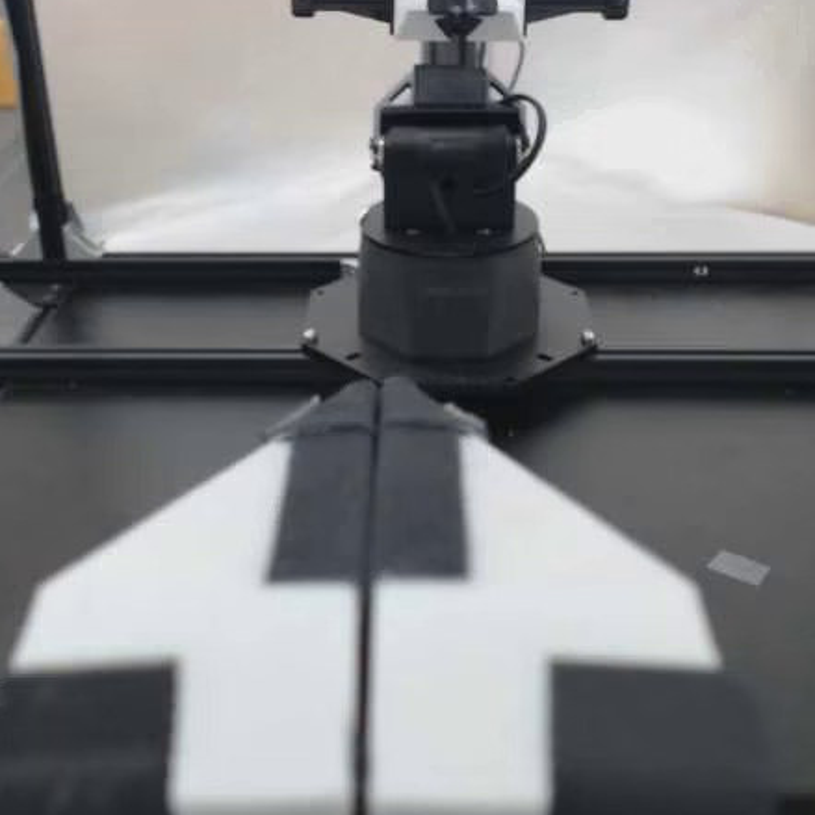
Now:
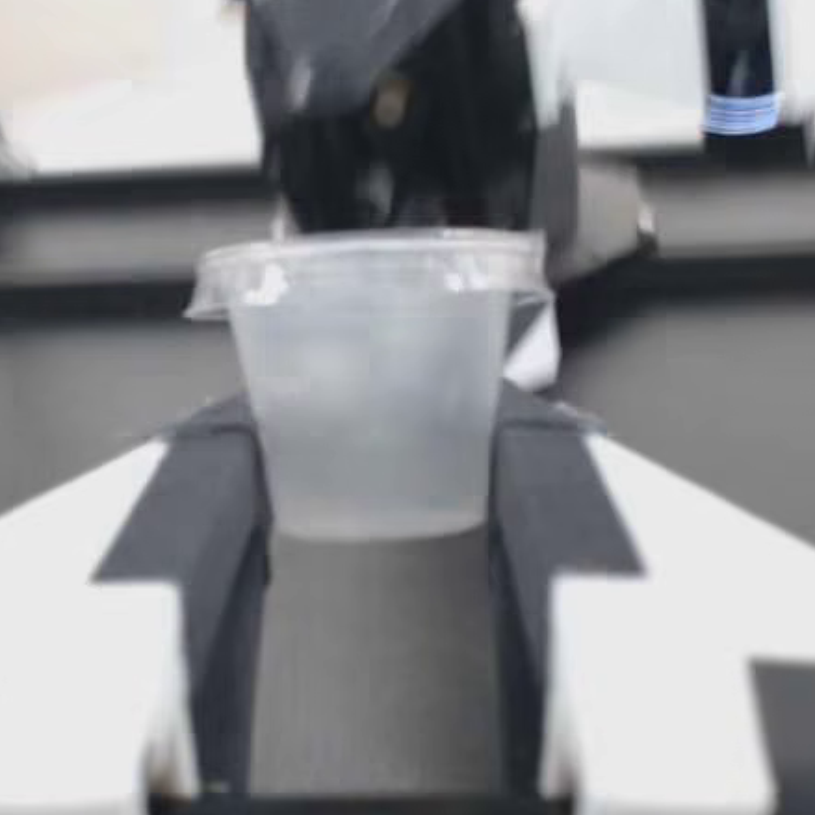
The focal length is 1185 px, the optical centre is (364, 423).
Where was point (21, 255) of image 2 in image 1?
[100, 331]
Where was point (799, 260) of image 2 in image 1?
[704, 363]
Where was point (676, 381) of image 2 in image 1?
[602, 460]
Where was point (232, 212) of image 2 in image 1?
[266, 295]
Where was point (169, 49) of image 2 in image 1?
[216, 157]
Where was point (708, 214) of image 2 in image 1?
[643, 313]
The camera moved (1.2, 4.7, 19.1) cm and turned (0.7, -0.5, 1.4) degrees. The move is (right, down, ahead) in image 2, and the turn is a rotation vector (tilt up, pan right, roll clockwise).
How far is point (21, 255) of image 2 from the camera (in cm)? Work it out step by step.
In image 1: (100, 331)
Lens distortion: small
With the camera's turn undone = (100, 331) rotated by (-0.7, 0.5, -1.4) degrees = (109, 352)
Disparity in y = 352 - 255 = 97 px
Pixels from centre = 352 - 423 = -71 px
Depth = (focal length × move down - pixels from centre × move ahead) / disparity = (1185 × 4.7 - (-71) × 19.1) / 97 = (5569.5 - (-1356.1)) / 97 = 6925.6 / 97 = 71.4 cm
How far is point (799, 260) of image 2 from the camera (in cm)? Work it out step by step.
In image 1: (704, 363)
Lens distortion: small
With the camera's turn undone = (704, 363) rotated by (-0.7, 0.5, -1.4) degrees = (714, 369)
Disparity in y = 369 - 260 = 109 px
Pixels from centre = 369 - 423 = -54 px
Depth = (focal length × move down - pixels from centre × move ahead) / disparity = (1185 × 4.7 - (-54) × 19.1) / 109 = (5569.5 - (-1031.4)) / 109 = 6600.9 / 109 = 60.6 cm
